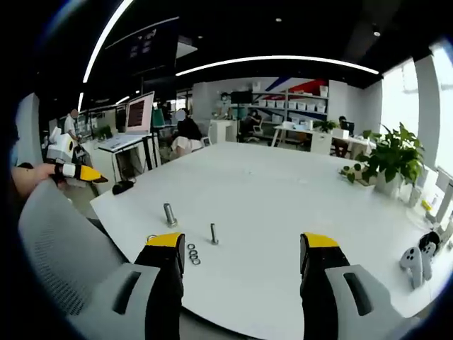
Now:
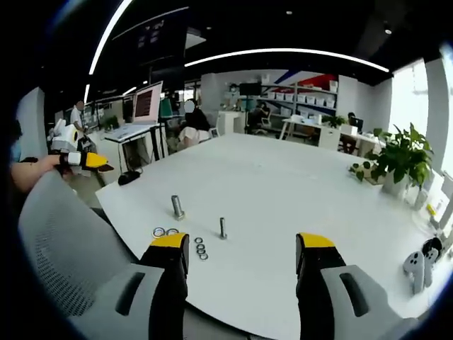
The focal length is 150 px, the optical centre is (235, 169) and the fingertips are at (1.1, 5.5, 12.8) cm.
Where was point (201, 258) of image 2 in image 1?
[194, 263]
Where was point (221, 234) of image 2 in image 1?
[212, 240]
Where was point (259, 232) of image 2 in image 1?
[250, 237]
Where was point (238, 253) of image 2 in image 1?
[230, 257]
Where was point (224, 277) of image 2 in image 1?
[217, 281]
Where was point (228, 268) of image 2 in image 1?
[220, 272]
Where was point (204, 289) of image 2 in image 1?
[199, 293]
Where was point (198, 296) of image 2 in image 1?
[193, 299]
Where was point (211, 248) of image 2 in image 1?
[204, 254]
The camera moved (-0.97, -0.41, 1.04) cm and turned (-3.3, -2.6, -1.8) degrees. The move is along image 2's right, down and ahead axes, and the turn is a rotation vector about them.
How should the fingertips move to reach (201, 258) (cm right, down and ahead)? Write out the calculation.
Match in image 1: (194, 263)
Lens distortion: too large to triangulate
Depth by eye ≈ 26.4 cm
Right of the camera ≈ -6.9 cm
Down from the camera ≈ 18.3 cm
Offset = (right, down, depth) − fingertips = (-6.9, 18.3, 26.4) − (1.1, 5.5, 12.8) = (-8.0, 12.8, 13.6) cm
Between the fingers? no
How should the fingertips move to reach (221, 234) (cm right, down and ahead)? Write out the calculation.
Match in image 1: (212, 240)
Lens distortion: small
Corrected for the turn = (212, 240) rotated by (3.3, 2.6, 1.8) degrees = (217, 229)
Disparity in y = 229 − 234 = -5 px, too small to triangulate
Depth by eye ≈ 31.9 cm
Right of the camera ≈ -3.2 cm
Down from the camera ≈ 14.9 cm
Offset = (right, down, depth) − fingertips = (-3.2, 14.9, 31.9) − (1.1, 5.5, 12.8) = (-4.3, 9.4, 19.1) cm
Between the fingers? no
